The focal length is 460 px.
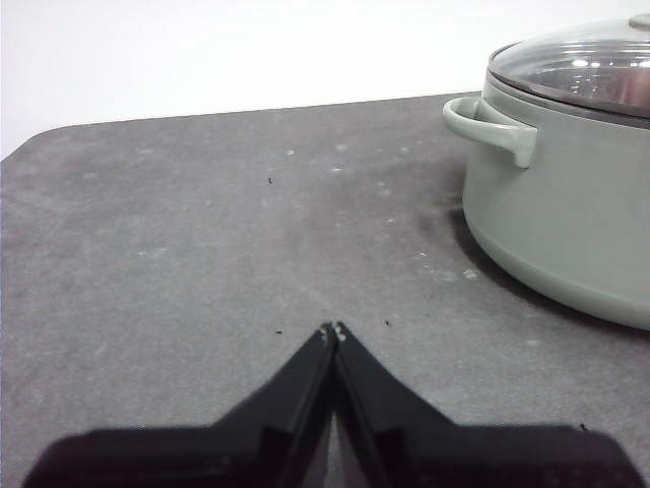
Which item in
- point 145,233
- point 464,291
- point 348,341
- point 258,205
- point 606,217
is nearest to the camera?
point 348,341

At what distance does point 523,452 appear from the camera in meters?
0.053

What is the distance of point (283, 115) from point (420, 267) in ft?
1.500

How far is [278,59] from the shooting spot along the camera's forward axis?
0.731m

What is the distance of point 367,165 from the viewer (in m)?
0.542

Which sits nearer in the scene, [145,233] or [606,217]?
[606,217]

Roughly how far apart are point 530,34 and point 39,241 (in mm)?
765

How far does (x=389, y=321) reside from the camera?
1.017ft

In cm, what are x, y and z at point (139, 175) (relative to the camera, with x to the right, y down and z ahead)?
(-22.8, -8.2, 54.7)

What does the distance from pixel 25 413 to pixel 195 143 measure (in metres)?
0.444

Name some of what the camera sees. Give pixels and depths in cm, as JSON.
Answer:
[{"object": "pot", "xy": [569, 214], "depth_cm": 26.2}]

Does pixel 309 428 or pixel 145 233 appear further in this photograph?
pixel 145 233

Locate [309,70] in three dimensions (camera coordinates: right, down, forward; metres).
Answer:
(-0.037, -0.281, 0.747)

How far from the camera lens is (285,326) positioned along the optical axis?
310mm

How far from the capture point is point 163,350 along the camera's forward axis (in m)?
0.296

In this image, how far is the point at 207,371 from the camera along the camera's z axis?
0.280m

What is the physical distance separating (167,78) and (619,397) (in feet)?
2.347

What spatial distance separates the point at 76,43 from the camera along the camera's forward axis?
2.236ft
